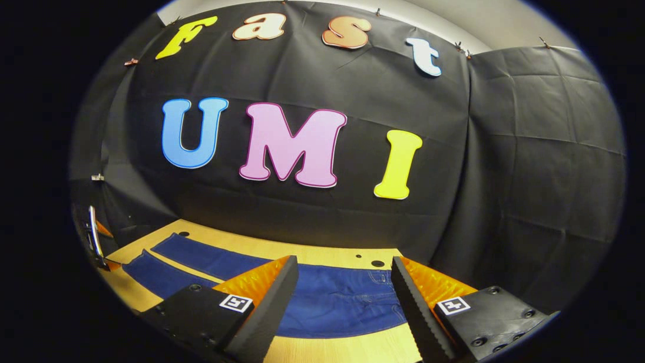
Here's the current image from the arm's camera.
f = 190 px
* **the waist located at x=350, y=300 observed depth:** 17.2 inches
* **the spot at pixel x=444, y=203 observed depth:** 29.0 inches
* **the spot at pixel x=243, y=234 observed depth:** 28.9 inches
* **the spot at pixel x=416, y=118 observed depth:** 24.5 inches
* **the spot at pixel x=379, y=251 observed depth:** 30.1 inches
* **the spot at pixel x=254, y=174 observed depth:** 25.6 inches
